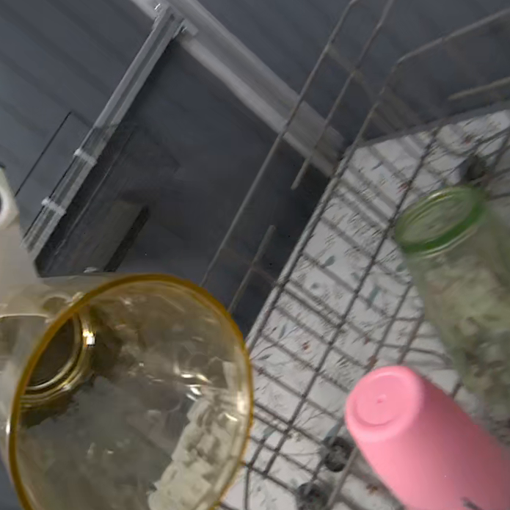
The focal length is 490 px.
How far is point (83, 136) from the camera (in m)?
0.80
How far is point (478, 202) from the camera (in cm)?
31.5
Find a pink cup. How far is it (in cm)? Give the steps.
Pixel: (439, 462)
Endpoints: (390, 488), (465, 413)
Size in pixels = √((465 − 390)² + (488 − 413)²) = 106 px
Actual size ≈ 6.9 cm
Distance = focal length × actual size ÷ size in pixels = 490 × 6.9 ÷ 106 = 31.9 cm
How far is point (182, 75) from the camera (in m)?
0.85
